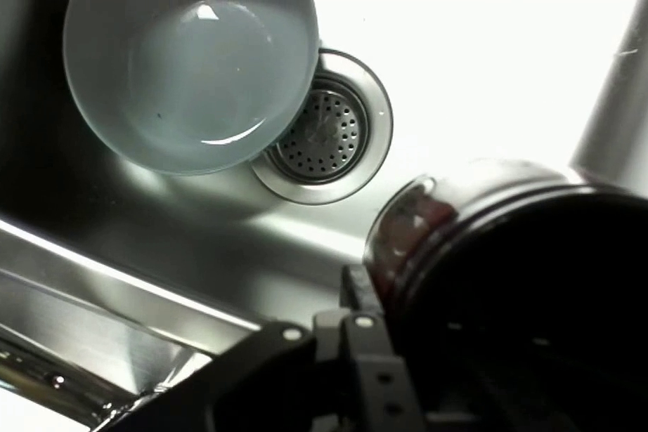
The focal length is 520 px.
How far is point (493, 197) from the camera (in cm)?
13.6
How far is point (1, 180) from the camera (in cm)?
34.0
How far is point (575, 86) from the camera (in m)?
0.35
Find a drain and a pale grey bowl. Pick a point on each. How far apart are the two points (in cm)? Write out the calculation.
Drain: pixel (316, 153), depth ≈ 40.1 cm
Pale grey bowl: pixel (188, 71), depth ≈ 41.2 cm
Gap in the image plane ≈ 12.2 cm
Depth gap = 41.2 - 40.1 = 1.1 cm
Total distance = √(gap in the image plane² + depth gap²) = √(12.2² + 1.1²) = 12.2 cm
